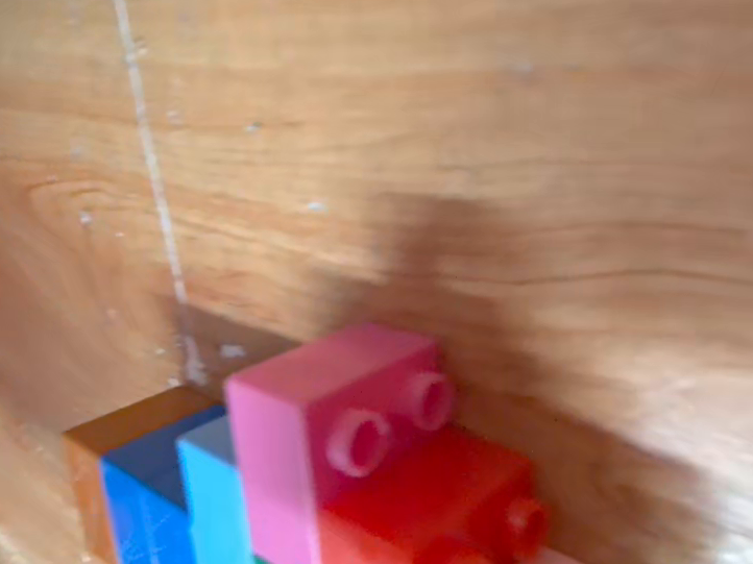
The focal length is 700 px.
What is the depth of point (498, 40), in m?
0.102
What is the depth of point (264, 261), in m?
0.151
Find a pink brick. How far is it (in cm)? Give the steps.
Position in the image: (332, 407)
Edge pixels: (242, 372), (376, 470)
Size in pixels = sqrt((376 - 242)^2 + (470 - 372)^2) = 166 px
Physical size ≈ 2.6 cm
Distance from the camera = focal length * physical size / size in pixels = 700 * 2.6 / 166 = 11.0 cm
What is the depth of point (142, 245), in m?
0.183
